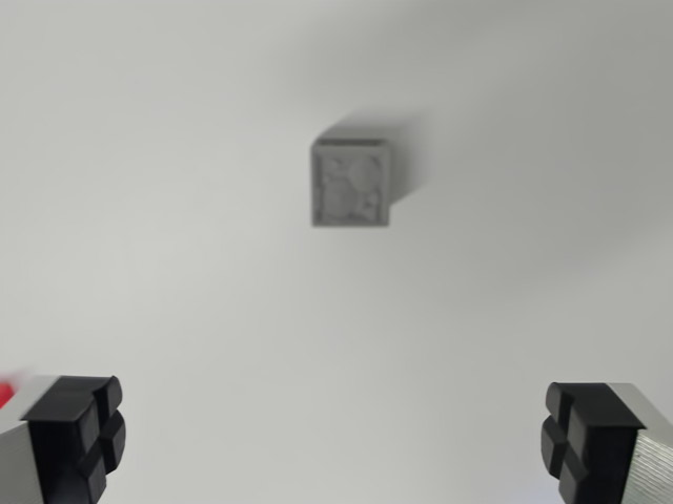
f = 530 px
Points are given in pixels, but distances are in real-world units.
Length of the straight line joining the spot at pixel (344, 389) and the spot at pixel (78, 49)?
It's about 327 mm.
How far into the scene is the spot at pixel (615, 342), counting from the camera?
That's 438 mm.
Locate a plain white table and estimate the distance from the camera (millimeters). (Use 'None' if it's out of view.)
(210, 293), 428 mm
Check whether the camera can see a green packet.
No
